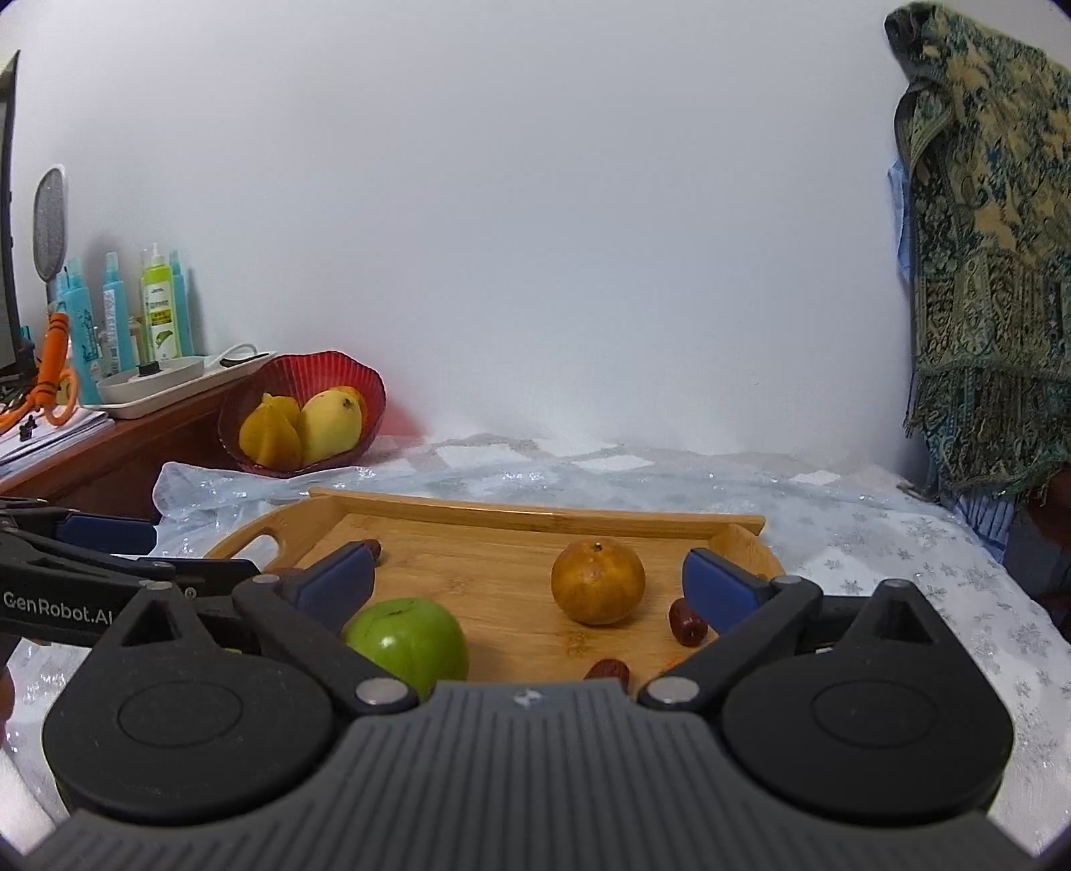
the orange at pixel (596, 579) span across (mm)	53
depth reading for the orange at pixel (596, 579) (mm)	259
